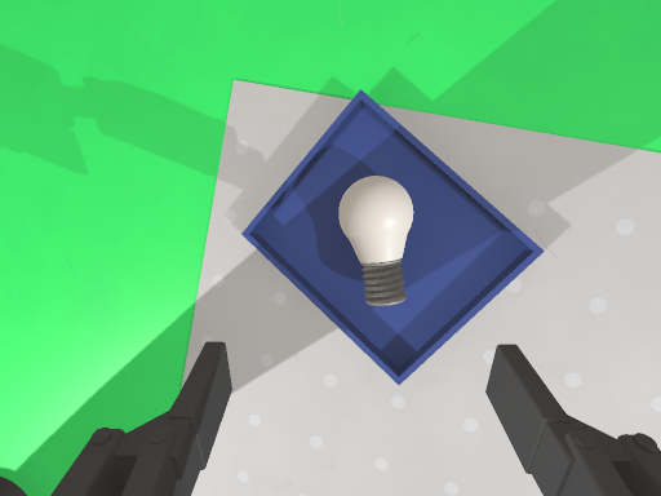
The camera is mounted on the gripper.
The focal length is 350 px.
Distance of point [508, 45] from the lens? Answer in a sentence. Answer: The distance from the camera to point [508, 45] is 21.5cm.
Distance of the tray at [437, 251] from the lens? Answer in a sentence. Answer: The distance from the camera to the tray at [437, 251] is 23.1cm.
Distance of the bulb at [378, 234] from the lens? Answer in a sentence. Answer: The distance from the camera to the bulb at [378, 234] is 19.7cm.
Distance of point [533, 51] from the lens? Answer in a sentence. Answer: The distance from the camera to point [533, 51] is 21.3cm.
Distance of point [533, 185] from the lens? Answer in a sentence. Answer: The distance from the camera to point [533, 185] is 21.9cm.
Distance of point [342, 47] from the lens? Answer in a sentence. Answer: The distance from the camera to point [342, 47] is 23.5cm.
